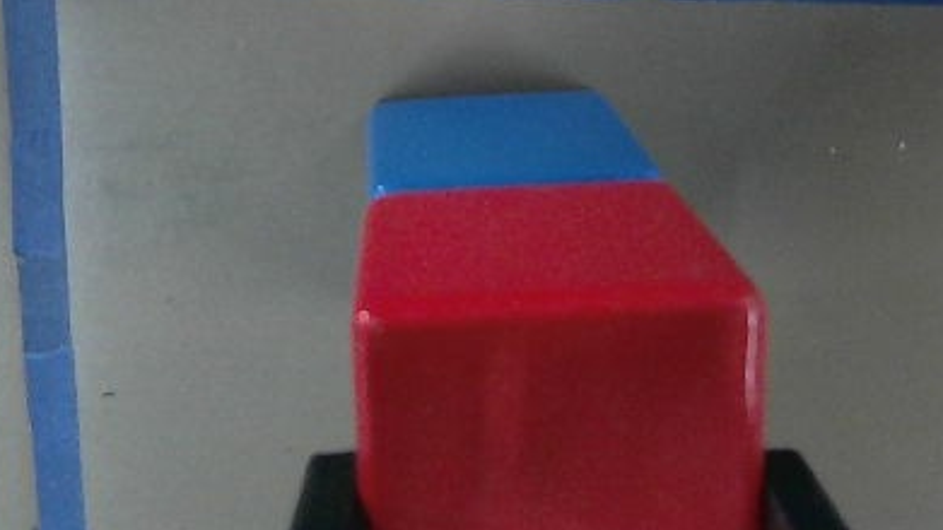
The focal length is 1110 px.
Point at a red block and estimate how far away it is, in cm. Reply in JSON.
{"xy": [558, 343], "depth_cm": 13.0}
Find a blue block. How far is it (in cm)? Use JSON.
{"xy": [522, 138], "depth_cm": 19.8}
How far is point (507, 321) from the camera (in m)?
0.130
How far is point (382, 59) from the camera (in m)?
0.227
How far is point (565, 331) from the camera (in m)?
0.130
